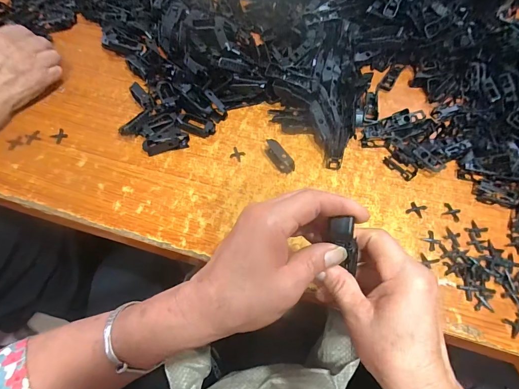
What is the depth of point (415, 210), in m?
0.362
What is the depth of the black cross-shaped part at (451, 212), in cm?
36.1
